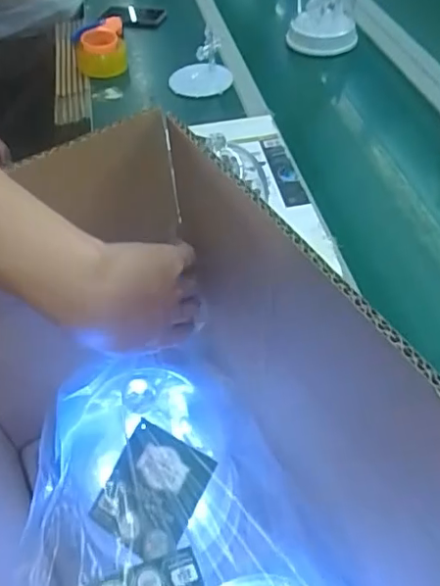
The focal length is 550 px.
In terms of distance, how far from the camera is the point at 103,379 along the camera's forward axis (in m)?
0.438

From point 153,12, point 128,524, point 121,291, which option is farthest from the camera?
point 153,12

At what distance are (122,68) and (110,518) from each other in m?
0.984

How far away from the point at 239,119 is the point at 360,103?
443 mm

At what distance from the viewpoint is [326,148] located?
1.025 m

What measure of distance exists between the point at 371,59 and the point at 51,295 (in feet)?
3.754

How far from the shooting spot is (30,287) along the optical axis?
301 millimetres

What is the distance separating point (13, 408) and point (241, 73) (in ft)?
2.767

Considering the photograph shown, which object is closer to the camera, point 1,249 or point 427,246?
point 1,249

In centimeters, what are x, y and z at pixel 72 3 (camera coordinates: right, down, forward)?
(-41.2, -80.7, 142.6)

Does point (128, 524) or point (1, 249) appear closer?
point (1, 249)

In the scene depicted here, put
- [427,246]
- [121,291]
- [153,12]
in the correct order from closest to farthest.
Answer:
1. [121,291]
2. [427,246]
3. [153,12]

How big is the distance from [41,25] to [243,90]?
0.666m

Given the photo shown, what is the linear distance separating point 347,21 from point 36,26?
31.83 inches

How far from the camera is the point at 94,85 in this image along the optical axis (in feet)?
3.665

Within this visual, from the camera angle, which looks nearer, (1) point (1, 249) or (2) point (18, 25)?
(1) point (1, 249)

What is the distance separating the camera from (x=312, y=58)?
1.243 meters

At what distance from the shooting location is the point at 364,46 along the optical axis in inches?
47.20

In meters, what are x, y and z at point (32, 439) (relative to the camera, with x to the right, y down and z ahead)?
(-0.178, 0.138, 0.526)

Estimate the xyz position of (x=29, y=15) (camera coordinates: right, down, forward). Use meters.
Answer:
(-0.503, -0.734, 1.350)

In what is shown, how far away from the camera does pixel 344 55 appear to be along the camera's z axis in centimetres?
123.2

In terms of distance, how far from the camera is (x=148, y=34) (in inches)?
50.06

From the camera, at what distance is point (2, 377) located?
0.473m
